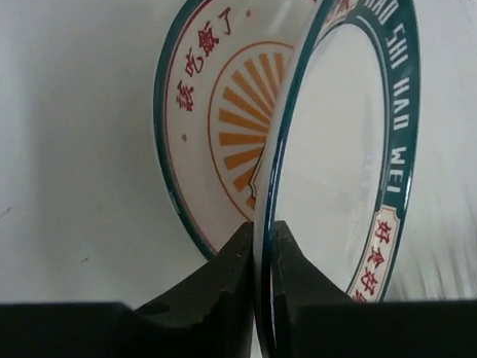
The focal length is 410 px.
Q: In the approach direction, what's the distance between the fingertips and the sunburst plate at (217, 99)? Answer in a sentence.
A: Ignoring sideways offset, the sunburst plate at (217, 99) is ahead of the fingertips along the gripper's axis by 3.3 in.
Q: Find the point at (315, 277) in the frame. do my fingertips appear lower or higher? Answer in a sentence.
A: In the frame, the fingertips appear higher than the point at (315, 277).
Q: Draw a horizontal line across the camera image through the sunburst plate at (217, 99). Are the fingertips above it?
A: Nope.
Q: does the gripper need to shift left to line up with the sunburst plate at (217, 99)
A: yep
